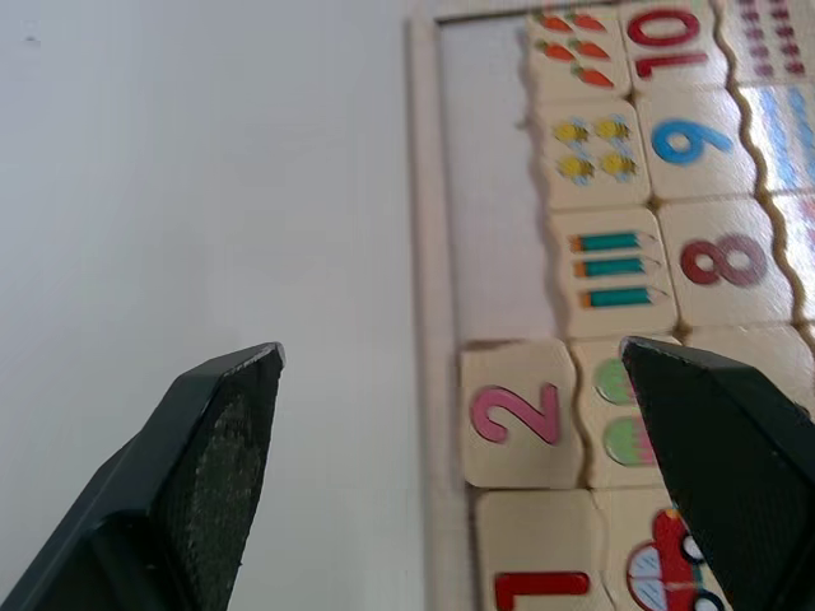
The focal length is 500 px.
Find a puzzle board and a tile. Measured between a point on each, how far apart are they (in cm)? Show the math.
Puzzle board: pixel (615, 153), depth ~ 14.2 cm
Tile: pixel (697, 155), depth ~ 13.9 cm
Gap in the image plane ~ 2.2 cm
Depth gap = 14.2 - 13.9 = 0.3 cm
Distance = sqrt(gap in the image plane**2 + depth gap**2) = sqrt(2.2**2 + 0.3**2) = 2.2 cm
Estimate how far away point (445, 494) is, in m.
0.119
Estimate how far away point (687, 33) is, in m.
0.152
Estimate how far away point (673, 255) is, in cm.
13.1
